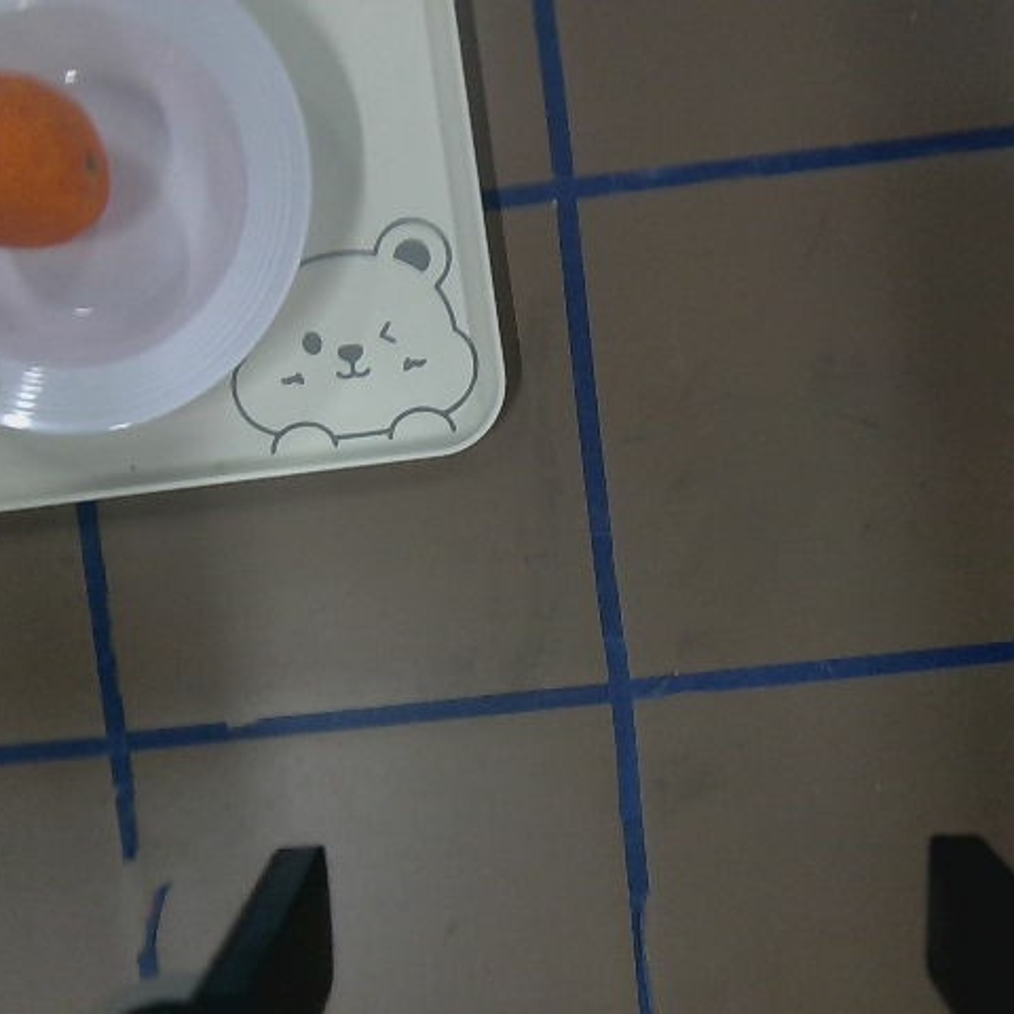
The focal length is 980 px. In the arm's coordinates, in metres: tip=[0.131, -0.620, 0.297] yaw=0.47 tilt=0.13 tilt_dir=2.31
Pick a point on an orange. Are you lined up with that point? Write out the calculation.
Orange: at (7, 163)
Spot straight below the gripper: (600, 634)
Error right in the image ~ -0.233 m
Error up in the image ~ 0.205 m
Image right, in the arm's axes = (cos(yaw), sin(yaw)) = (cos(0.47), sin(0.47)) = (0.892, 0.453)
Image up, in the arm's axes = (-sin(yaw), cos(yaw)) = (-0.453, 0.892)
Move = error right * image right + error up * image up = -0.233 * (0.892, 0.453) + 0.205 * (-0.453, 0.892) = (-0.301, 0.077) m
New position = tip + move = (0.131, -0.620) + (-0.301, 0.077) = (-0.170, -0.543) m
Distance to move = sqrt((-0.301)**2 + 0.077**2) = 0.311 m
Lined up (within 0.02 m)? 0.311 >= 0.02, so no
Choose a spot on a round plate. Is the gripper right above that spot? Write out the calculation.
Round plate: at (96, 332)
Spot straight below the gripper: (600, 634)
Error right in the image ~ -0.233 m
Error up in the image ~ 0.150 m
Image right, in the arm's axes = (cos(yaw), sin(yaw)) = (cos(0.47), sin(0.47)) = (0.892, 0.453)
Image up, in the arm's axes = (-sin(yaw), cos(yaw)) = (-0.453, 0.892)
Move = error right * image right + error up * image up = -0.233 * (0.892, 0.453) + 0.150 * (-0.453, 0.892) = (-0.276, 0.028) m
New position = tip + move = (0.131, -0.620) + (-0.276, 0.028) = (-0.145, -0.592) m
Distance to move = sqrt((-0.276)**2 + 0.028**2) = 0.277 m
Lined up (within 0.02 m)? 0.277 >= 0.02, so no
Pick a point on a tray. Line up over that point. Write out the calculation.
Tray: at (379, 364)
Spot straight below the gripper: (600, 634)
Error right in the image ~ -0.100 m
Error up in the image ~ 0.132 m
Image right, in the arm's axes = (cos(yaw), sin(yaw)) = (cos(0.47), sin(0.47)) = (0.892, 0.453)
Image up, in the arm's axes = (-sin(yaw), cos(yaw)) = (-0.453, 0.892)
Move = error right * image right + error up * image up = -0.100 * (0.892, 0.453) + 0.132 * (-0.453, 0.892) = (-0.149, 0.072) m
New position = tip + move = (0.131, -0.620) + (-0.149, 0.072) = (-0.018, -0.548) m
Distance to move = sqrt((-0.149)**2 + 0.072**2) = 0.165 m
Lined up to begin with (within 0.02 m)? 0.165 >= 0.02, so no
